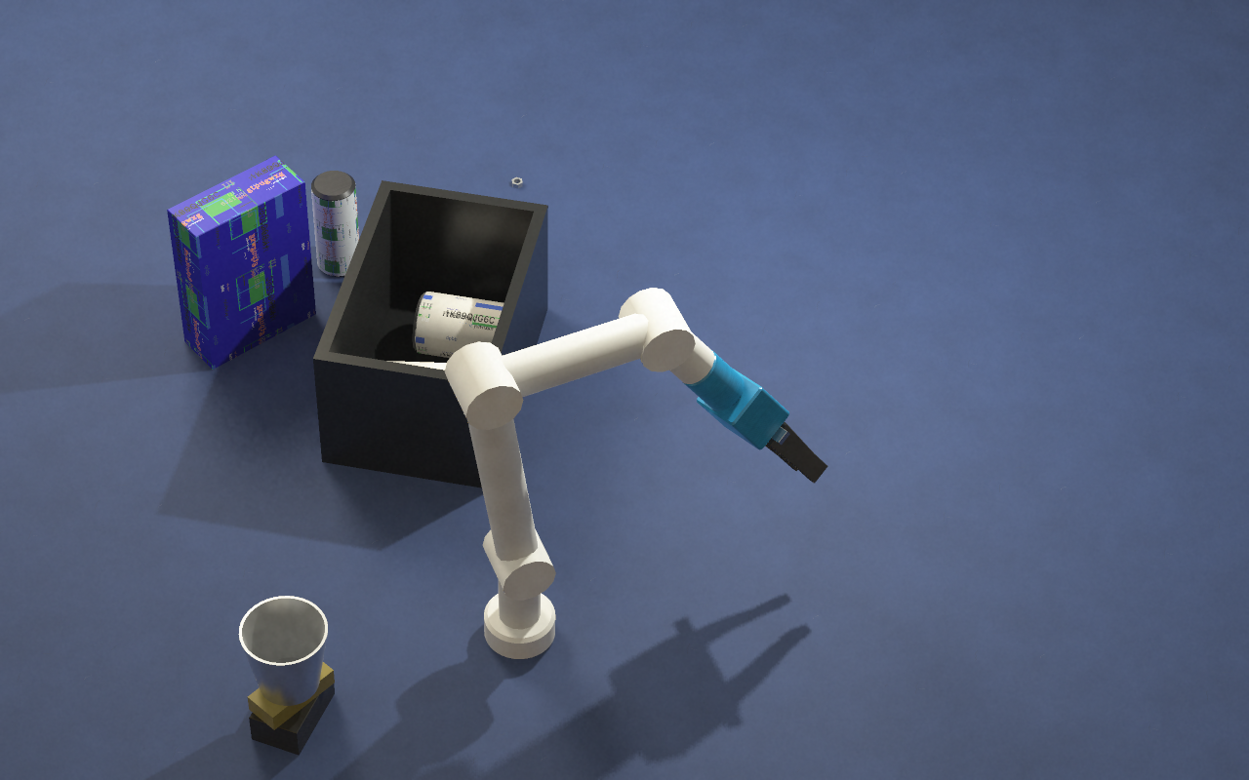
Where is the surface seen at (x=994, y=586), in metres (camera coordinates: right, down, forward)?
(0.410, 0.218, 3.024)

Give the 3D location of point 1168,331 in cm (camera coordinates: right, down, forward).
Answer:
(65.9, -7.0, 330.6)

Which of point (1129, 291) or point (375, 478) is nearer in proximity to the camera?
point (375, 478)

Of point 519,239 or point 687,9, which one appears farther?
point 687,9

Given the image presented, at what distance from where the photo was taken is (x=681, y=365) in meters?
2.79

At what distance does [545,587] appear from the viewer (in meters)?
2.87

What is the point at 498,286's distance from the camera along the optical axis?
3.28m

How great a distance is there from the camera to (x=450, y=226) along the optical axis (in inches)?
126.92

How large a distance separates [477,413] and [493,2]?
3.973 ft

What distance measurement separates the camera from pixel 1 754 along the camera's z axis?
111.73 inches

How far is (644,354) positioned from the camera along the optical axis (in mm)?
2749

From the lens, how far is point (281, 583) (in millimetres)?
3004

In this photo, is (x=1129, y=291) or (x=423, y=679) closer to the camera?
(x=423, y=679)

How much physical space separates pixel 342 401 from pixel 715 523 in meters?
0.44

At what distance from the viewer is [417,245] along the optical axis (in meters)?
3.26

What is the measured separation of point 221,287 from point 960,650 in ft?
3.09

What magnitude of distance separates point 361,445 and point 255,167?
13.78 inches
